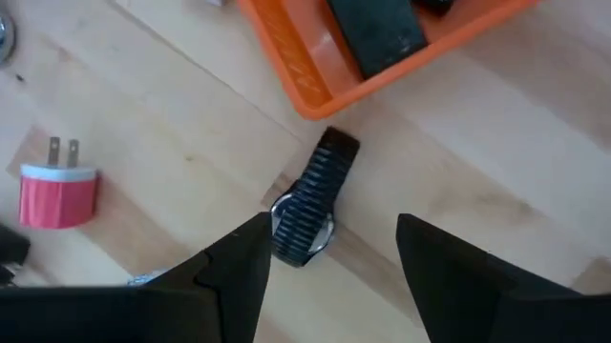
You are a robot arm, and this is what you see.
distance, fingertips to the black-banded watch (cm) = 4.1
